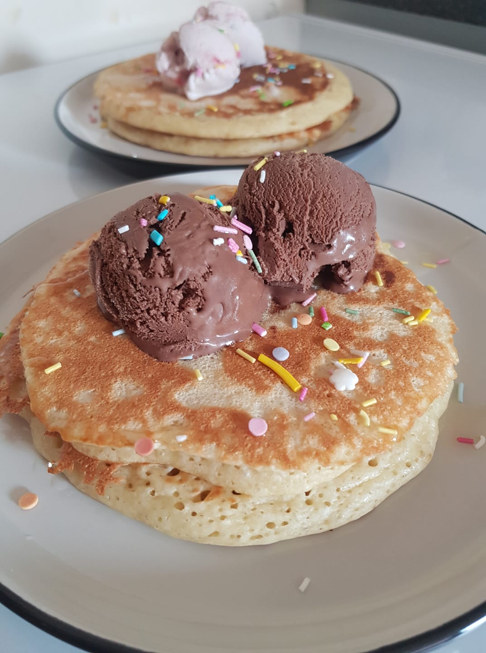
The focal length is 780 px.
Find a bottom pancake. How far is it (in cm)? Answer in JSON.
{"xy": [230, 507], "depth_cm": 25.9}
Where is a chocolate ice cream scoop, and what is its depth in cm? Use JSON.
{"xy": [174, 278], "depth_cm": 26.5}
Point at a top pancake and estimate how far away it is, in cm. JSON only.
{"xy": [235, 384], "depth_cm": 26.7}
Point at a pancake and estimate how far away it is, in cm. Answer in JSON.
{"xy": [231, 106], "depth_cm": 46.0}
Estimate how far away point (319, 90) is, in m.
0.481
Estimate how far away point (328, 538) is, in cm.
25.7
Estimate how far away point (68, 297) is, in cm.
30.4
